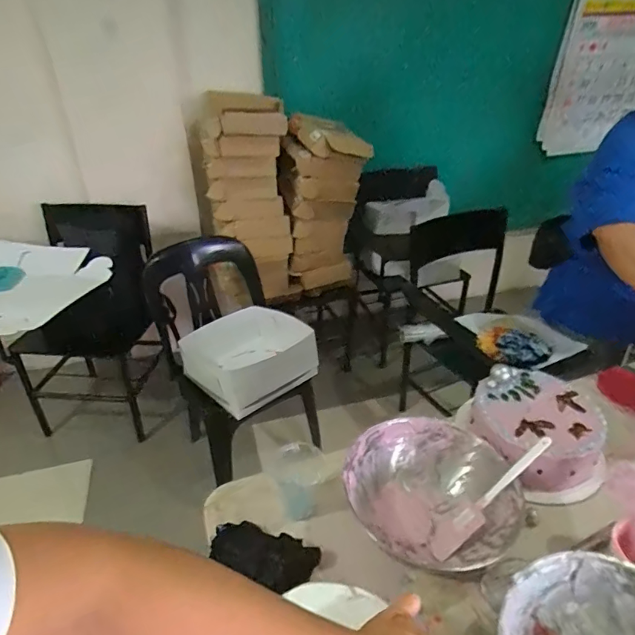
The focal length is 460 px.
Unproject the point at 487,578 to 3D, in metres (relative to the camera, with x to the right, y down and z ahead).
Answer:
(0.218, 0.335, 0.594)

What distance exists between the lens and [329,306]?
2161 mm

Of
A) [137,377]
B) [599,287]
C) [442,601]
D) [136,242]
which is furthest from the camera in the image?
[137,377]

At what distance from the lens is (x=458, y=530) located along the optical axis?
0.646m

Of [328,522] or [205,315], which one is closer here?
[328,522]

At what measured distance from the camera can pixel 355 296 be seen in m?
2.182

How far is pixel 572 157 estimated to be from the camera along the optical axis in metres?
2.347

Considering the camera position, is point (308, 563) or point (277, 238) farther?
point (277, 238)

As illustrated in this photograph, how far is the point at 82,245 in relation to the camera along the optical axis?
1584 millimetres

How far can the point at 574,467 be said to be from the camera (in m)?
0.710

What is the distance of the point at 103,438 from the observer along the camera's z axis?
1.812 metres

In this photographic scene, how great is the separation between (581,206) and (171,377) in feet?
4.832

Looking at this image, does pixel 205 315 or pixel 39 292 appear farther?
pixel 205 315

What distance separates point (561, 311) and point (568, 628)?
867 millimetres

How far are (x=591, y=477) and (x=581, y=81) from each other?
2093 mm

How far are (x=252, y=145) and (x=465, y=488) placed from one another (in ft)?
4.169

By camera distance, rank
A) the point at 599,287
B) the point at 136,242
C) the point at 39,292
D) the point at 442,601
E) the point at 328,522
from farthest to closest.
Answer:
the point at 136,242 > the point at 39,292 > the point at 599,287 > the point at 328,522 > the point at 442,601

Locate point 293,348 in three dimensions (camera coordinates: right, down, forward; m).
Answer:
(-0.067, 0.088, 1.301)

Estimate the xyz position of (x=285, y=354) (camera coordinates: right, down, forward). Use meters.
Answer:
(-0.089, 0.104, 1.294)

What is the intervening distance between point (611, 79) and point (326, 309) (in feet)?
5.596

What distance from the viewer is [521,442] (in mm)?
721

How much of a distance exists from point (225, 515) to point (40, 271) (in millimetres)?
1245

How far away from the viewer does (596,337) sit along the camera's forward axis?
4.017 ft
